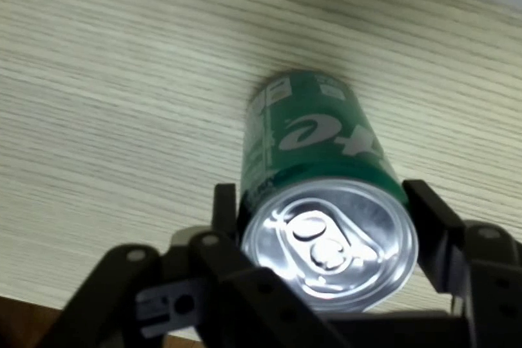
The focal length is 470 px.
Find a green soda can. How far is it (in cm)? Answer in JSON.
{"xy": [330, 231], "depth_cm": 14.2}
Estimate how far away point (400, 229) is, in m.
0.139
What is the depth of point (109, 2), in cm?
21.3
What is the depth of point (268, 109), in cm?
19.1
